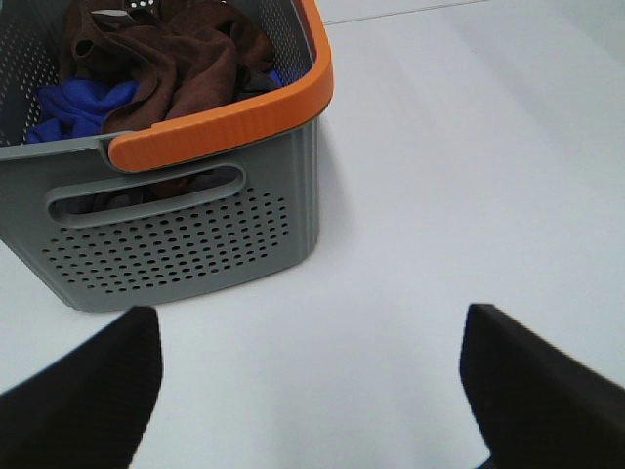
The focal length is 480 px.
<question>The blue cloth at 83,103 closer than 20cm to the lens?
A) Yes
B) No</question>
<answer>B</answer>
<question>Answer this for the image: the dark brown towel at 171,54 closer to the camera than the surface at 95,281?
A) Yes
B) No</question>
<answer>B</answer>
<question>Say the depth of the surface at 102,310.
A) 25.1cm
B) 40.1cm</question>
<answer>B</answer>
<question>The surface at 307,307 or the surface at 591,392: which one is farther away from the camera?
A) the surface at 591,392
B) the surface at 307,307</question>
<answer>B</answer>
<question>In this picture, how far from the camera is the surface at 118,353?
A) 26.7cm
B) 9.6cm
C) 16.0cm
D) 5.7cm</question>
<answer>B</answer>
